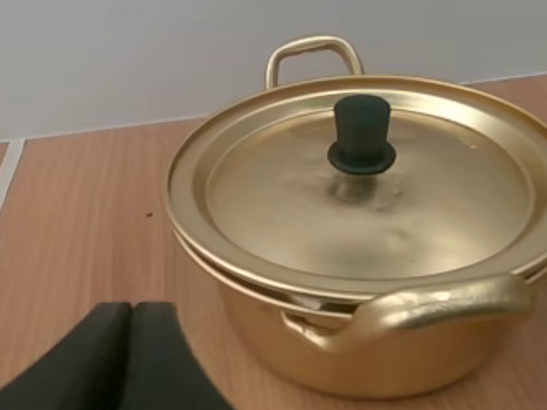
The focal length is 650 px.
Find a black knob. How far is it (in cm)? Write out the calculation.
Location: (364, 133)
Endpoints: (361, 95), (361, 176)
Apparent size = 176 − 95 = 81 px
Real size ≈ 3.3 cm
Depth = focal length × real size ÷ apparent size = 650 × 3.3 ÷ 81 = 26.5 cm
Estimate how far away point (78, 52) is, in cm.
45.9
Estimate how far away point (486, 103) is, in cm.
30.6
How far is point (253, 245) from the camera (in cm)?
24.4
